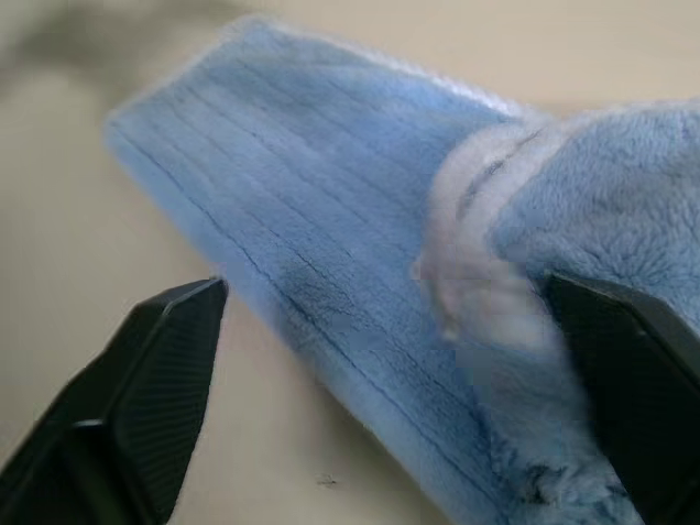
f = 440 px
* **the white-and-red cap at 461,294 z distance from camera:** not in this picture
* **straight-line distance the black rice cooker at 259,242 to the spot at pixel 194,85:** no black rice cooker visible
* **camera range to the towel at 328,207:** 14.4 centimeters
